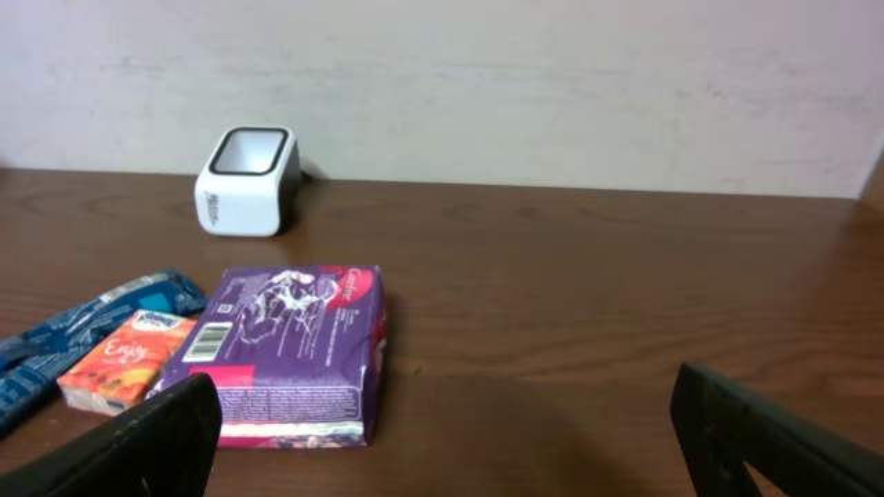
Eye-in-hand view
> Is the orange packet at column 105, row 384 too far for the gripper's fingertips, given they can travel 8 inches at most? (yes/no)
yes
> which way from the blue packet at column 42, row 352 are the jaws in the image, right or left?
right
